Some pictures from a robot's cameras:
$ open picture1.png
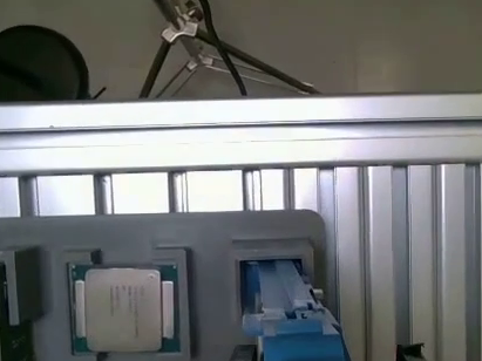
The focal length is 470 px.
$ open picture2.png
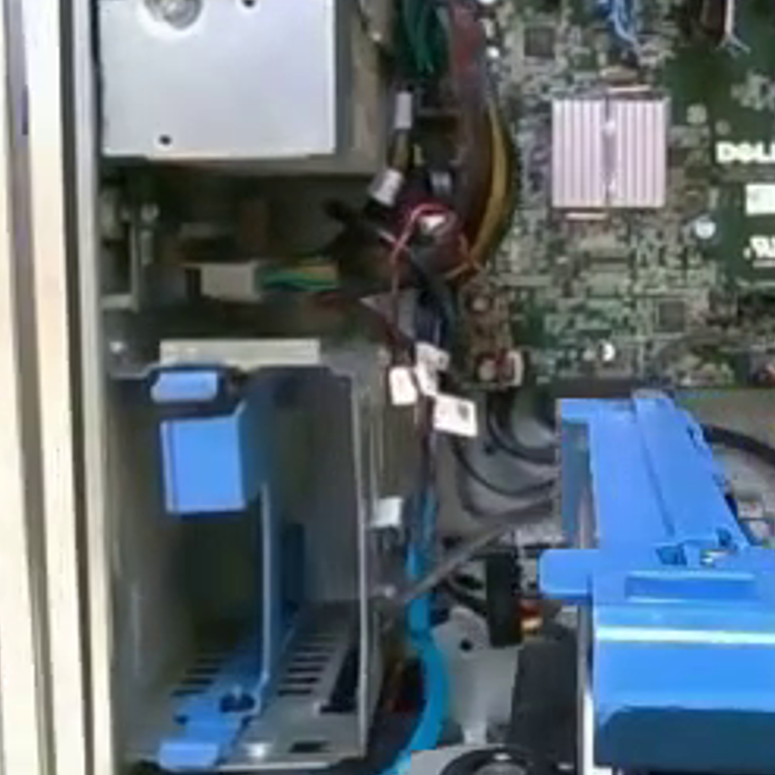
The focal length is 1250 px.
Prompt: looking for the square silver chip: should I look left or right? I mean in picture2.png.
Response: right

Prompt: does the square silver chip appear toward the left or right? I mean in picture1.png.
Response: left

